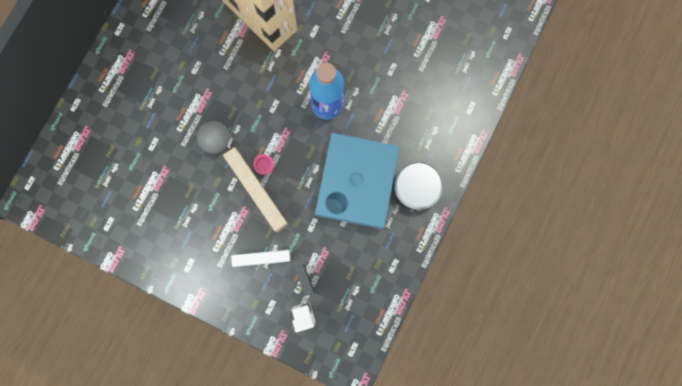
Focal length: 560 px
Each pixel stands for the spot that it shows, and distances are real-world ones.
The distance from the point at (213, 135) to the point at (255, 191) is 4.8in.
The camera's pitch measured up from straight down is 7 degrees.
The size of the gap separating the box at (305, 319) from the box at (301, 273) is 0.5in.
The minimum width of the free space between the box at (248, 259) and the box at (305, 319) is 3.1in.
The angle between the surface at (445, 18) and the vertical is 90 degrees.
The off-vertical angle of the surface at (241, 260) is 90 degrees.
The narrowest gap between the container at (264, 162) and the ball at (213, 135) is 2.1in.
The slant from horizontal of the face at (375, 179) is 0 degrees.
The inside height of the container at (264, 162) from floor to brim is 0.4in.
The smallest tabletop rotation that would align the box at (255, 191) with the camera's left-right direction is 55 degrees.
